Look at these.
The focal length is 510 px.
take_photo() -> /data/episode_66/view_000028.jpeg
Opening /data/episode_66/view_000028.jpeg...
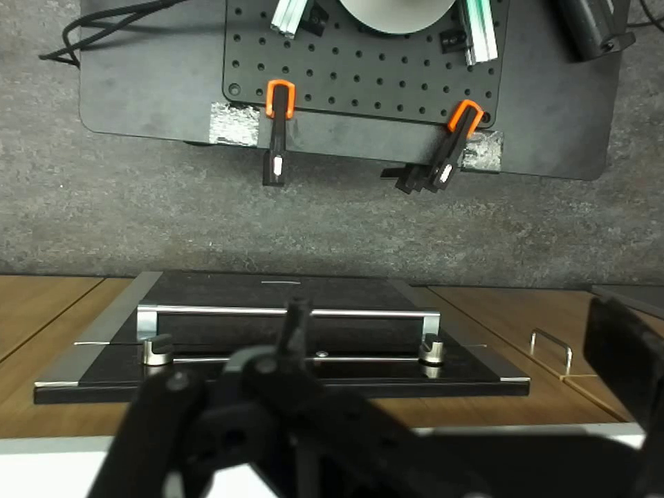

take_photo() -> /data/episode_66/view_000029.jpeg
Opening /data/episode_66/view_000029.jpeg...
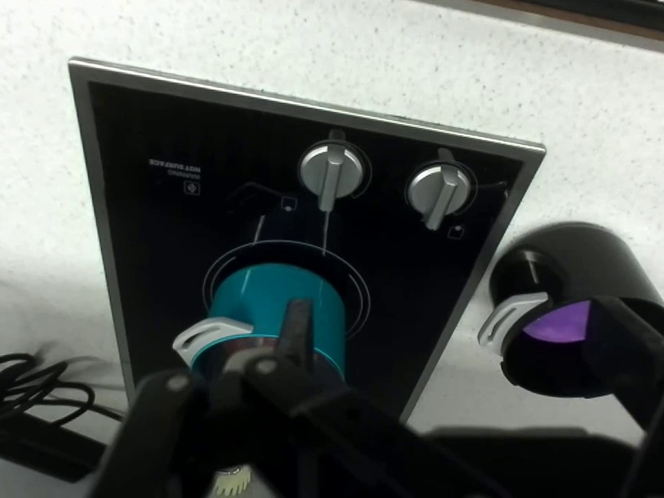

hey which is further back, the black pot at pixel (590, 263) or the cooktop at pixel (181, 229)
The cooktop.
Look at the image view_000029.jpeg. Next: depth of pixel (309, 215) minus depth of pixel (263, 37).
0.08 m.
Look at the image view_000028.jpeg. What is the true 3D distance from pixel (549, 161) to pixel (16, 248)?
1.24 m.
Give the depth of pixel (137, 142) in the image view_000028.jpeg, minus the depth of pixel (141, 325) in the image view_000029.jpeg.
0.79 m.
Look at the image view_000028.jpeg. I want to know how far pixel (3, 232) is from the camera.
1.26 m.
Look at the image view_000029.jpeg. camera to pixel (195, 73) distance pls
0.31 m.
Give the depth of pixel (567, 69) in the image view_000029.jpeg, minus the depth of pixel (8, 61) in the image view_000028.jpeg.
-0.90 m.
